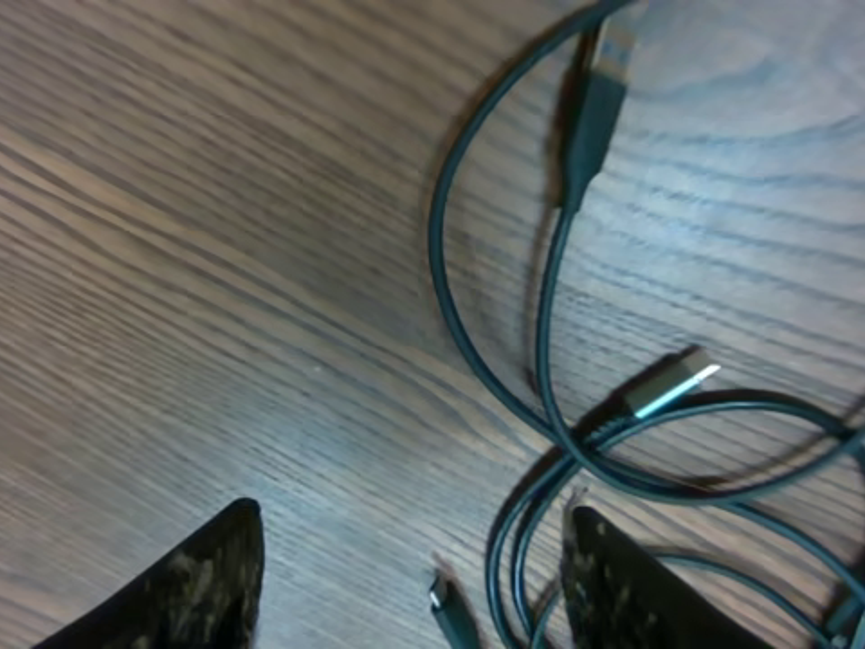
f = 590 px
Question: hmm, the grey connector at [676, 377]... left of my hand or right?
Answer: Right.

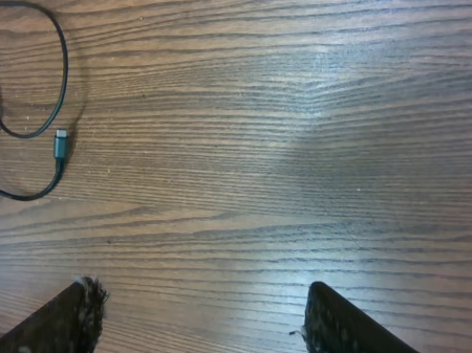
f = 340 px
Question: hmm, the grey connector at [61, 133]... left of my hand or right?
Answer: Left.

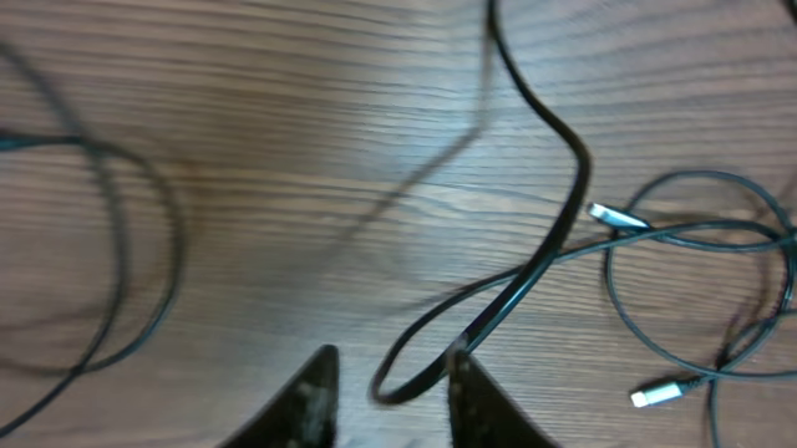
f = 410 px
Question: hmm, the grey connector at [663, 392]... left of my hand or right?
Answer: Right.

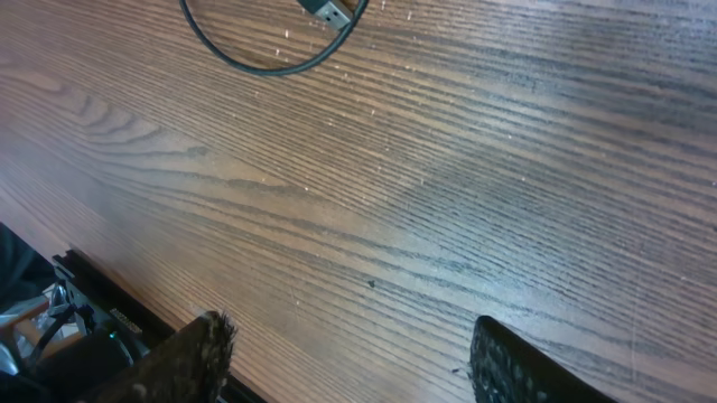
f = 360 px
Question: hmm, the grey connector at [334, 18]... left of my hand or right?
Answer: Left.

